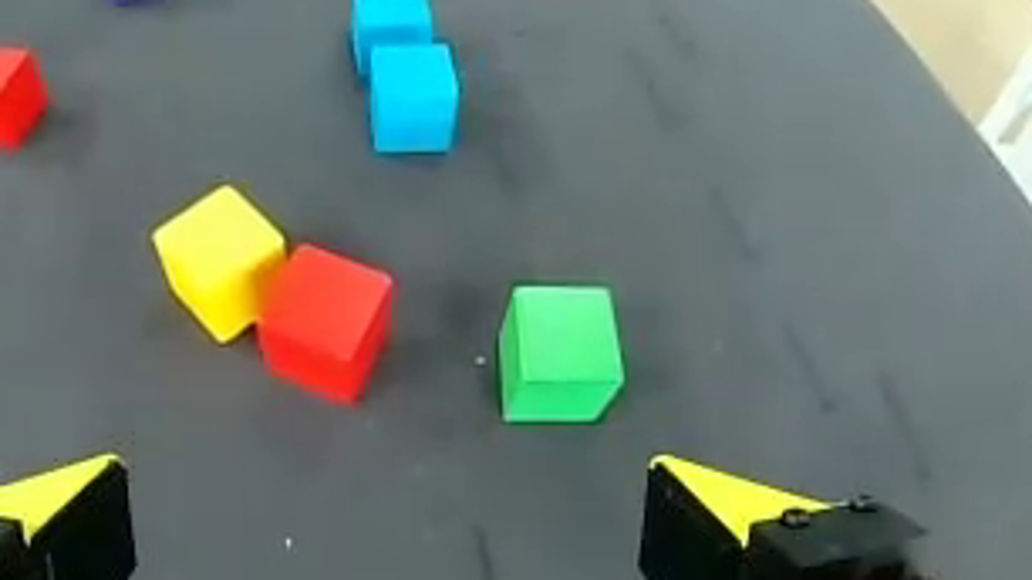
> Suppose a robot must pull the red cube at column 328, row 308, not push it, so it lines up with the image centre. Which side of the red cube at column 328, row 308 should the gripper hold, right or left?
right
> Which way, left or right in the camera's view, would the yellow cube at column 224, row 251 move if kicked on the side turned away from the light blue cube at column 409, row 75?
right
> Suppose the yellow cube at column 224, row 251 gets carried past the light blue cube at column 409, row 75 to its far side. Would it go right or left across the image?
right
